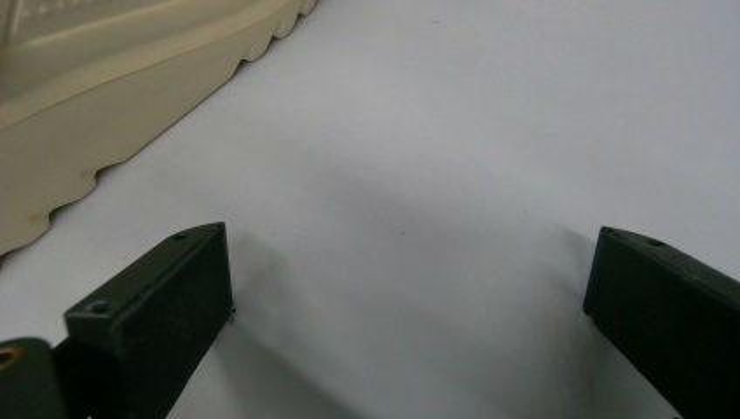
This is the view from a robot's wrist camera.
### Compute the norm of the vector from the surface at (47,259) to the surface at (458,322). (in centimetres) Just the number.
11.4

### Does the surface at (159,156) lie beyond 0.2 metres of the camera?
No

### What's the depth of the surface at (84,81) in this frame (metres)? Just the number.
0.092

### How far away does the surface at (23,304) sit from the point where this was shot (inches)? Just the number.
3.9

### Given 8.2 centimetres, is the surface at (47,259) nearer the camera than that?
No

